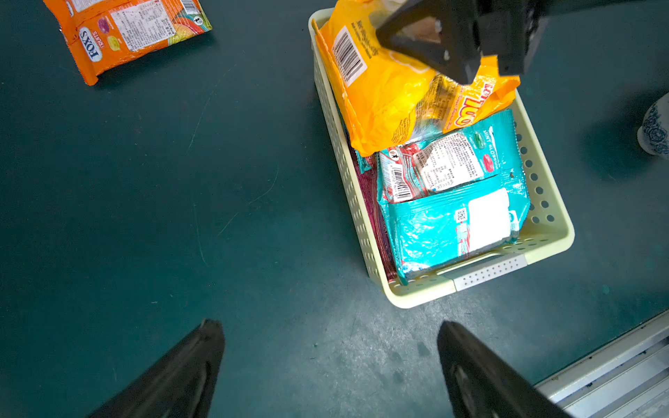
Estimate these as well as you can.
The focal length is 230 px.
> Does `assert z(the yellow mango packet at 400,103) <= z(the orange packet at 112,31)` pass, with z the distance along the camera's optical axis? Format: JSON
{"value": "yes"}
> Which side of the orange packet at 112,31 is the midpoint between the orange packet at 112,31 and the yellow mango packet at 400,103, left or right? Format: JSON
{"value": "right"}
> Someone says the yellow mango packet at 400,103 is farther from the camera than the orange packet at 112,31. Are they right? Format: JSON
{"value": "no"}
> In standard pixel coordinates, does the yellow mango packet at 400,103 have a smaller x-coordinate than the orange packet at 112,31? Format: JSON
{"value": "no"}
